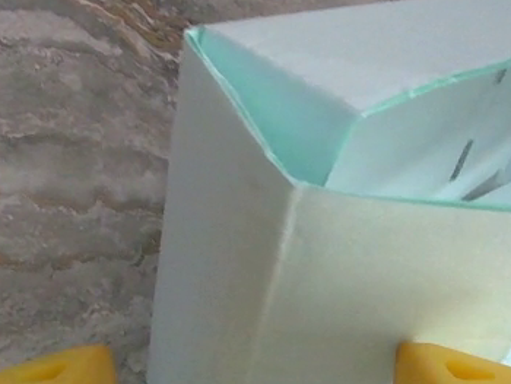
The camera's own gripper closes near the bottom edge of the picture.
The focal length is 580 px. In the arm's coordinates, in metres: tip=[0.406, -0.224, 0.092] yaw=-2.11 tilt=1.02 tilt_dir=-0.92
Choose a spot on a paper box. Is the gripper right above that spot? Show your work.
Paper box: pixel (285, 289)
Spot straight below the gripper: (253, 378)
Gap right in the image: about -0.006 m (measured in the arm's xy plane; from this camera angle, the point appears right of the landing spot)
Gap up in the image: about 0.009 m
Image right, in the arm's axes = (cos(yaw), sin(yaw)) = (cos(-2.11), sin(-2.11)) = (-0.513, -0.858)
Image up, in the arm's axes = (-sin(yaw), cos(yaw)) = (0.858, -0.513)
Move = gap right * image right + gap up * image up = -0.006 * (-0.513, -0.858) + 0.009 * (0.858, -0.513) = (0.011, 0.001) m
New position = tip + move = (0.406, -0.224) + (0.011, 0.001) = (0.417, -0.223) m
Distance to move = sqrt(0.011^2 + 0.001^2) = 0.011 m
Lined up (within 0.02 m)? 0.011 < 0.02, so yes
